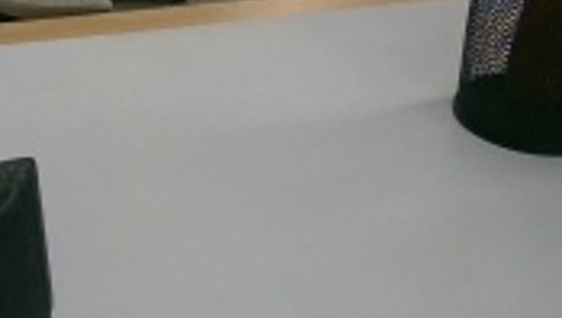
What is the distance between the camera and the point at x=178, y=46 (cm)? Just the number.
44.1

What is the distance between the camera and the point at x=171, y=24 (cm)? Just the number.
52.5

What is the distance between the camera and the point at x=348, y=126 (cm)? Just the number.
36.2

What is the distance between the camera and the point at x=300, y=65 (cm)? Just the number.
42.6

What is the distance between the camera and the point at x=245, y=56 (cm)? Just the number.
43.2

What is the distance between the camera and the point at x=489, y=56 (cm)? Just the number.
33.9

